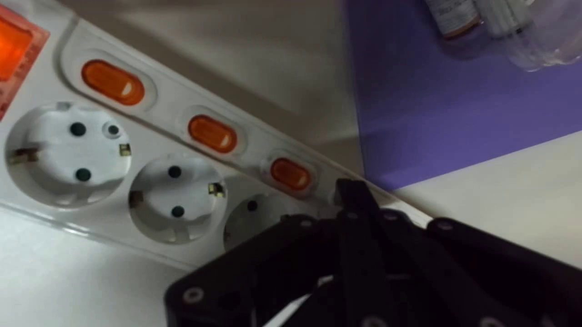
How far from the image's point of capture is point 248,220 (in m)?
0.160

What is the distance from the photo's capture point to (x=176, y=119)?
0.136 meters

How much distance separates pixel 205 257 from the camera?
14.3 centimetres

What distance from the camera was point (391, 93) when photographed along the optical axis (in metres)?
0.221

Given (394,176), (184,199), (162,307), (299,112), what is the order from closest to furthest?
(162,307), (184,199), (299,112), (394,176)

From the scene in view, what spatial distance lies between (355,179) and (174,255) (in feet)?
0.315

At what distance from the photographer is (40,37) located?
0.364 feet

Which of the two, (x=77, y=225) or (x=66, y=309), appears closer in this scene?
(x=77, y=225)

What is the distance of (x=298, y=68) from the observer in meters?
0.196

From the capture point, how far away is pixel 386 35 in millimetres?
215

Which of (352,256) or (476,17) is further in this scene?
(476,17)

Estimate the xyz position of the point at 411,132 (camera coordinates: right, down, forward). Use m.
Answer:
(0.082, -0.023, 0.232)

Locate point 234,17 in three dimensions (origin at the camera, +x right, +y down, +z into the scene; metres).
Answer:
(-0.031, -0.079, 0.179)

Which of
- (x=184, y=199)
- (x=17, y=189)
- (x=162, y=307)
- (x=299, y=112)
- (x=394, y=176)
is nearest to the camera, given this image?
(x=162, y=307)

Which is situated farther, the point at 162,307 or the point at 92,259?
the point at 92,259

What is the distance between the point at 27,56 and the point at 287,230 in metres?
0.104

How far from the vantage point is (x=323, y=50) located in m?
0.200

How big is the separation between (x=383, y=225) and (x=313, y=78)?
0.110 meters

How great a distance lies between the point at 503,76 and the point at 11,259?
0.330 meters

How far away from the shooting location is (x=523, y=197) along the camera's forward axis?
0.286 meters

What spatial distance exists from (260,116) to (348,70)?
2.54 inches

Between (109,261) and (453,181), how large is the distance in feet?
0.761

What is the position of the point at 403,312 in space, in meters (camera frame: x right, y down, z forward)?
(0.028, 0.037, 0.083)
